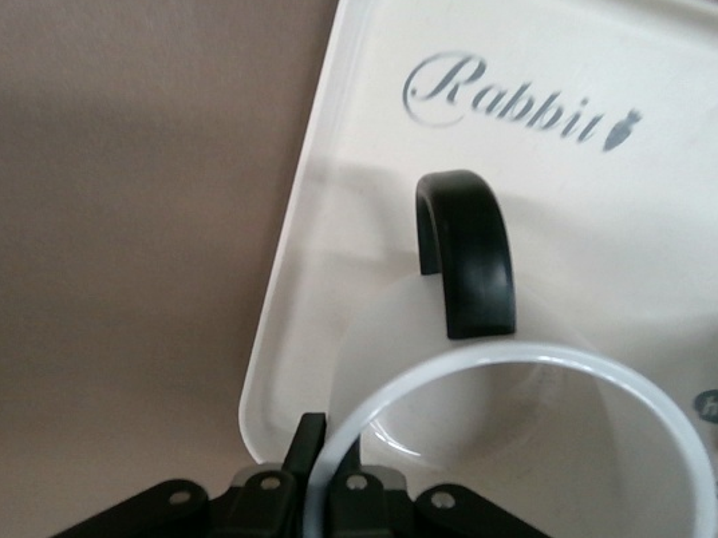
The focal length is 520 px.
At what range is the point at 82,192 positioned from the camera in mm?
199

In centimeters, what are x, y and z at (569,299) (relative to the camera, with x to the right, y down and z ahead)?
(8.5, 1.2, 20.7)

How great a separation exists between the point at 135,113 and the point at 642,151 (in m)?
0.189

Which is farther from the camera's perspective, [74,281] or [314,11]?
[74,281]

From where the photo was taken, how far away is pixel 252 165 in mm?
197

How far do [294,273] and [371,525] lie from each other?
0.383 feet

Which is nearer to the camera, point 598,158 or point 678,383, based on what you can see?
point 598,158

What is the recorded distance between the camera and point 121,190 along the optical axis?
19.9cm

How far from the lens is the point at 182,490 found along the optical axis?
4.45 inches

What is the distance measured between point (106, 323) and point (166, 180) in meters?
0.066

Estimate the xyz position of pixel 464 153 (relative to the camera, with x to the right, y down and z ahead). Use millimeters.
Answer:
(39, -43, 192)

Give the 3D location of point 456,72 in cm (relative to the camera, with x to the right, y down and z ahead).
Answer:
(3.5, -7.0, 18.4)

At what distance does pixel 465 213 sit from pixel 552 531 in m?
0.106

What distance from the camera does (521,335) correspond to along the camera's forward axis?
0.369 ft

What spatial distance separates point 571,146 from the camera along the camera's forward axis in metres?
0.192

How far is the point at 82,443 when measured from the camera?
0.229 metres

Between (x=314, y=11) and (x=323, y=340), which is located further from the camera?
(x=323, y=340)

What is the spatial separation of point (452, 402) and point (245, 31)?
0.153 meters

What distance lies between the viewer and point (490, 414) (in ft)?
0.627

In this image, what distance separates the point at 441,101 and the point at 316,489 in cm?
13.6

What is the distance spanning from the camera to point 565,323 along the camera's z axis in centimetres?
21.0
